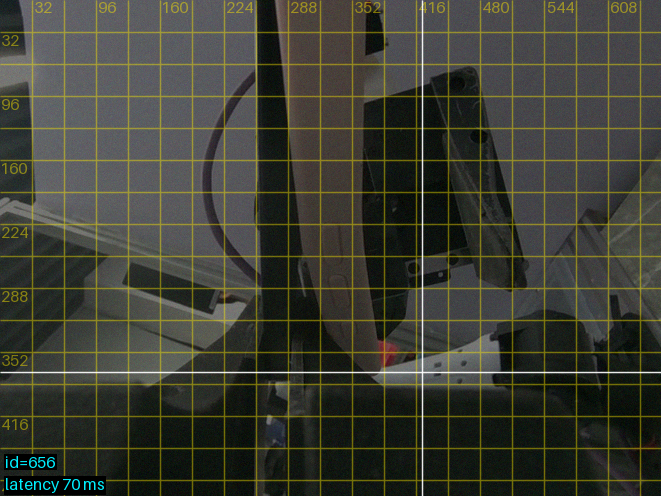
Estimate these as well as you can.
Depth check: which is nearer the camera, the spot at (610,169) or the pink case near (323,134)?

the pink case near (323,134)

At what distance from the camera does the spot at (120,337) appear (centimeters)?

approx. 336.1 centimeters

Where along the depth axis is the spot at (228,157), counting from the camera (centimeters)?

approx. 68.0 centimeters

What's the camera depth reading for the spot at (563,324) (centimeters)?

approx. 41.2 centimeters

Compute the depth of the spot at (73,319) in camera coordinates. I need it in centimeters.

approx. 336.6 centimeters

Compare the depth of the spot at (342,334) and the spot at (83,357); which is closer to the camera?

the spot at (342,334)

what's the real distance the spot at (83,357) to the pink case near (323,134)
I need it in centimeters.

approx. 362.1 centimeters

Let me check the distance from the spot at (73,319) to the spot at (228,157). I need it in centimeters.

approx. 333.5 centimeters

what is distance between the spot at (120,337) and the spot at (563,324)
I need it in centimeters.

approx. 352.9 centimeters

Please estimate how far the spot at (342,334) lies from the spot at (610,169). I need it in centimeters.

approx. 63.8 centimeters

